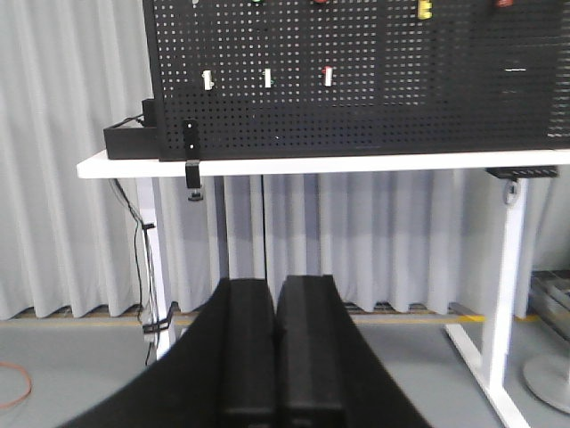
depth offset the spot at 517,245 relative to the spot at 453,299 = -62 centimetres.
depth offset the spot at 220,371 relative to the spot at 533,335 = -163 centimetres.
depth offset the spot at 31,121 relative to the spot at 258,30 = 79 centimetres.
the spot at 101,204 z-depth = 174 centimetres.
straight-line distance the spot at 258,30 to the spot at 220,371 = 90 centimetres.
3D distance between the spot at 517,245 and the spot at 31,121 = 173 centimetres.
